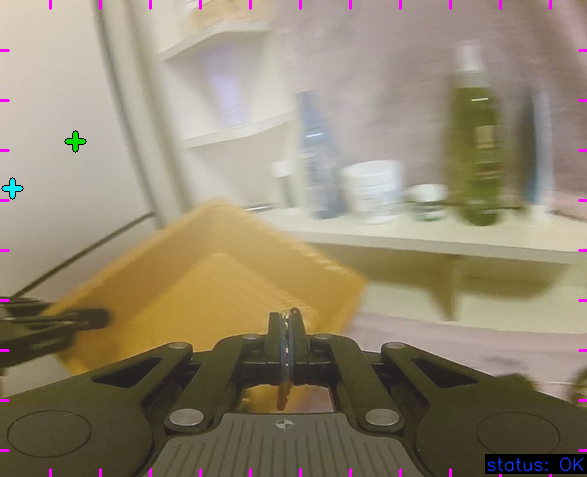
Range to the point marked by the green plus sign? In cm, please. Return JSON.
{"estimate_cm": 46.8}
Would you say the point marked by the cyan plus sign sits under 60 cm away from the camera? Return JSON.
{"estimate": true}
